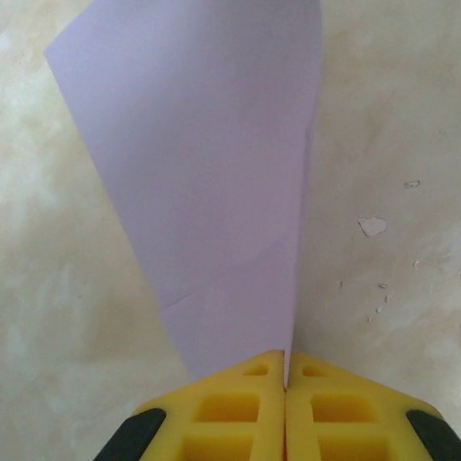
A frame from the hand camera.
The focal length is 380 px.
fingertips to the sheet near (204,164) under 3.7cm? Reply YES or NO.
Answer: NO.
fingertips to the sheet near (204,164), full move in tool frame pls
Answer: 2.6cm left, 3.9cm up, 4.7cm forward.
